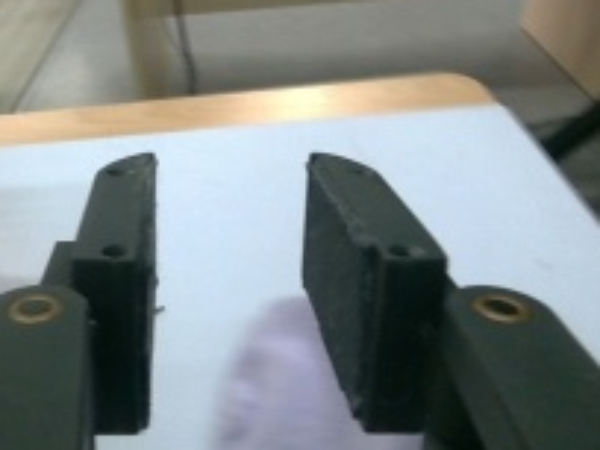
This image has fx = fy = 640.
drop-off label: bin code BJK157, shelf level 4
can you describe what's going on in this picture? two dark gripper fingers reach in from the bottom of the view, over a pale surface with a wood-coloured edge. a blurry, light purple item shows at the bottom, between and partly behind the fingers. past the far edge there's a greyish floor with a dark cable and some blurry furniture.
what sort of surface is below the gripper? a white tabletop with a wood-coloured edge
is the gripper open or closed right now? it's open
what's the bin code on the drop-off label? BJK157
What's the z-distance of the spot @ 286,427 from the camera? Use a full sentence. In this image, the depth of the spot @ 286,427 is roughly 0.7 ft.
